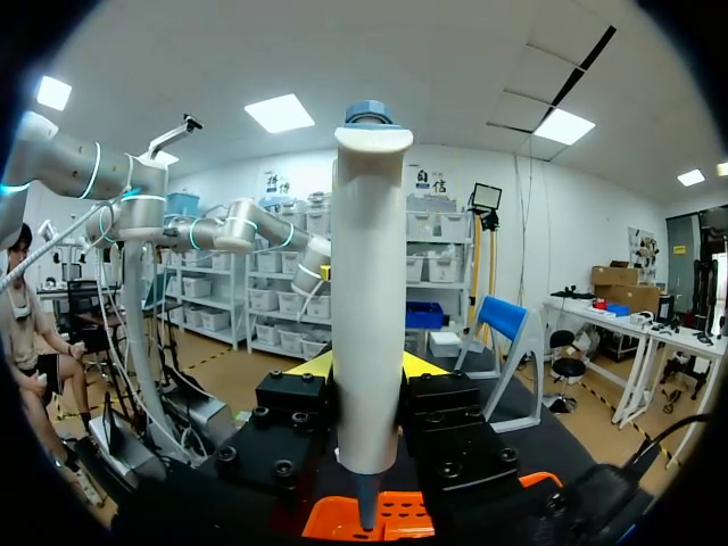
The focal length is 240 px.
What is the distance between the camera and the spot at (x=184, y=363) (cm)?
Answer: 179.8 cm
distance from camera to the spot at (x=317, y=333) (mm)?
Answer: 2504 mm
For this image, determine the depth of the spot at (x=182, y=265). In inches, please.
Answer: 105.9 in
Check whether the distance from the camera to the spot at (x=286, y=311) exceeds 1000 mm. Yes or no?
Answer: Yes
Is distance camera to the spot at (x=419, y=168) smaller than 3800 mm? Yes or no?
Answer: Yes
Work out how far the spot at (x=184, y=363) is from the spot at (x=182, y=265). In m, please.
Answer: 1.554 m
